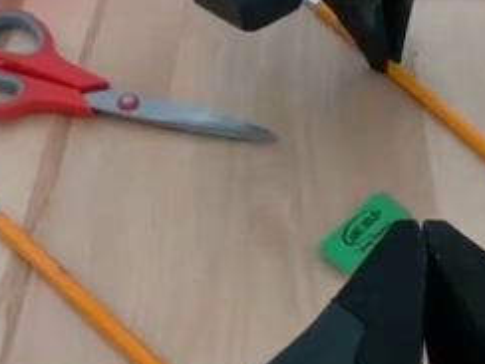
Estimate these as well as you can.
Input: Tell me the distance between the camera and the orange pencil at pixel 452,122.
Output: 13.4 inches
Input: Checking: how far is the spot at pixel 320,7 from my camera right now?
Output: 15.6 inches
Input: Camera distance of the spot at pixel 82,22?
Output: 15.5 inches
Input: How far off is the spot at pixel 402,253 from the orange pencil at pixel 452,122?
Output: 10.6 inches
Input: Am I right that the spot at pixel 32,335 is closer to the camera than the spot at pixel 339,64, or not?
Output: yes
Input: How far is the spot at pixel 364,205 located from the spot at pixel 82,22?
Output: 8.0 inches
Input: Which has the larger distance to the camera, the spot at pixel 88,11 or the spot at pixel 402,253?
Output: the spot at pixel 88,11
Input: Say how far the spot at pixel 88,11 is from the spot at pixel 320,7.
Output: 5.5 inches
